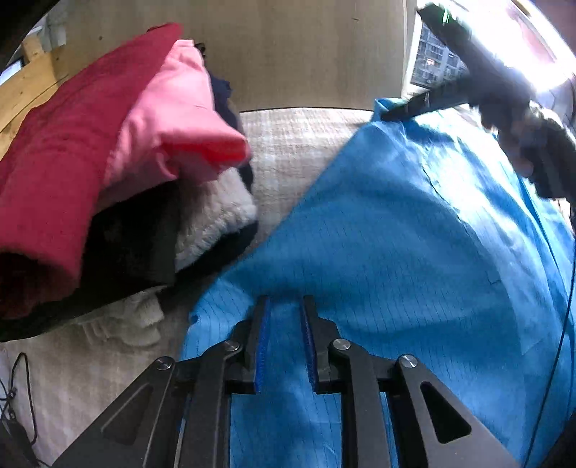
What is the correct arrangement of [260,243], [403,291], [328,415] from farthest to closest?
[260,243] > [403,291] > [328,415]

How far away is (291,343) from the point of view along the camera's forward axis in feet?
0.368

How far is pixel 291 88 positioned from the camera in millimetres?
294

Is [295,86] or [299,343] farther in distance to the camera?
[295,86]

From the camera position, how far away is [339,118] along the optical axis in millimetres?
261

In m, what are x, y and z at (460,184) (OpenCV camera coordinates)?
(0.193, -0.064, 0.181)

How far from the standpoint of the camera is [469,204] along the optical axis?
0.164 meters

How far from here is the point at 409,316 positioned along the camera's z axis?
110mm

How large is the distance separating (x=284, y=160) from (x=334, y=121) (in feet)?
0.375

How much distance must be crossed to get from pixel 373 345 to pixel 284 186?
0.462 feet

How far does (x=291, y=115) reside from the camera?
10.51 inches

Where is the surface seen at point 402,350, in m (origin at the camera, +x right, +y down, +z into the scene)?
(0.067, 0.062, 0.103)

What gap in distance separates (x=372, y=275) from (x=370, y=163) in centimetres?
11.0

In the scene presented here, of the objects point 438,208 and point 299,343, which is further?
point 438,208

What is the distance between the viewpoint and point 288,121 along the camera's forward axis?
25.5 cm

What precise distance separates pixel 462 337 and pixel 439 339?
0.019 m

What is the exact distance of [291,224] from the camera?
15.2 centimetres

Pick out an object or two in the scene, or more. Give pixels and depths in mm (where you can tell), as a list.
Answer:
- bright blue garment (396, 234): 141 mm
- pale checked cover (299, 144): 223 mm
- thin cable (14, 396)
